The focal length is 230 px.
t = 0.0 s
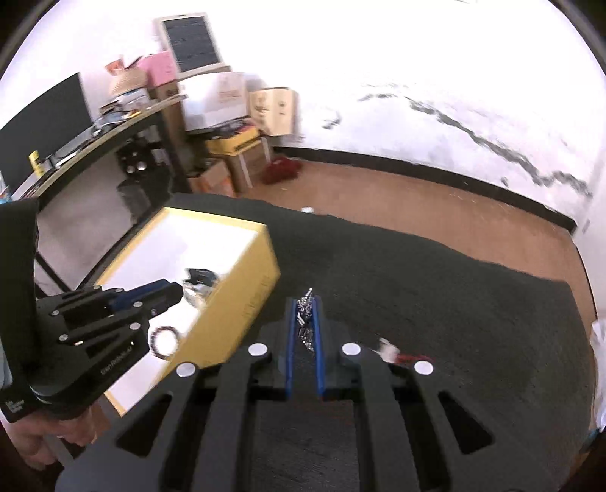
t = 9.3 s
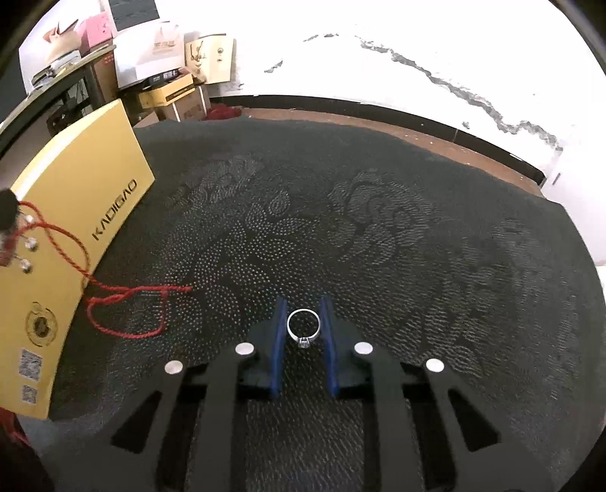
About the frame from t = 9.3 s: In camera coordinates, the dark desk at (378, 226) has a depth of 0.173 meters.
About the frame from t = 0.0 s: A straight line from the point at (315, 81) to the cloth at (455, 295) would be 1.466 meters long.
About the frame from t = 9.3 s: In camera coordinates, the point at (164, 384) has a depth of 0.053 meters.
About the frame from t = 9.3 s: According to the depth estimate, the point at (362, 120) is 1.218 meters from the camera.
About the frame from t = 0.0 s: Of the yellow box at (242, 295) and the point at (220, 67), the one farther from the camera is the point at (220, 67).
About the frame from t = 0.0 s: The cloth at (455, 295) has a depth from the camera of 0.309 meters.
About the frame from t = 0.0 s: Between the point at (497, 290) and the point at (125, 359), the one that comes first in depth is the point at (125, 359).
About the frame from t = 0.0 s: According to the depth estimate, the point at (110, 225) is 1.058 meters from the camera.
